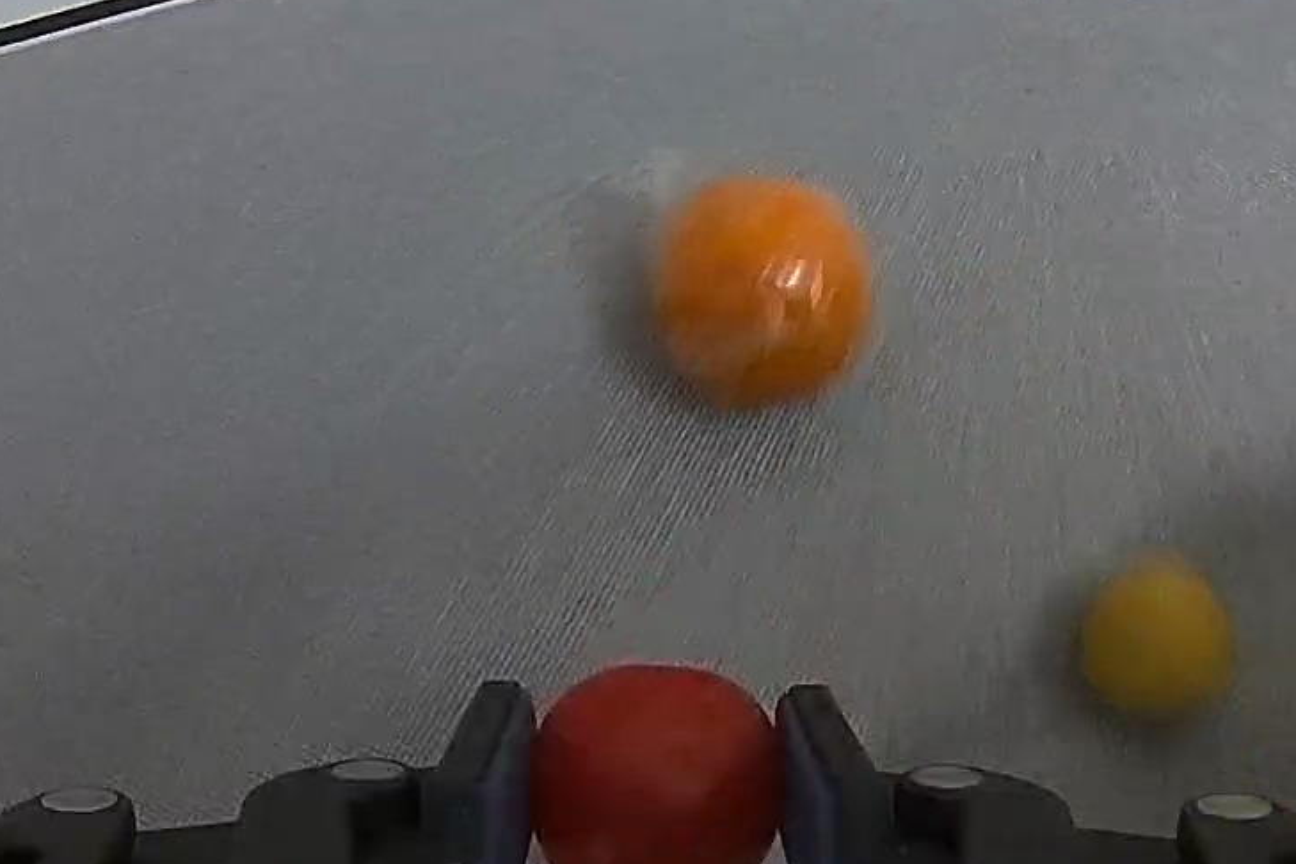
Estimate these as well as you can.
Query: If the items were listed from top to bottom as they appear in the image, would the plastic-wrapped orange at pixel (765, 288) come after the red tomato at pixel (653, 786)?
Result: no
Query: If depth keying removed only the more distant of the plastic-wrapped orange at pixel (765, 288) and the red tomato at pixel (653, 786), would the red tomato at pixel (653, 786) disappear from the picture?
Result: no
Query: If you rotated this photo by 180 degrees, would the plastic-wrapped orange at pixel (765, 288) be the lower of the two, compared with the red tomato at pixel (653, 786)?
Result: yes
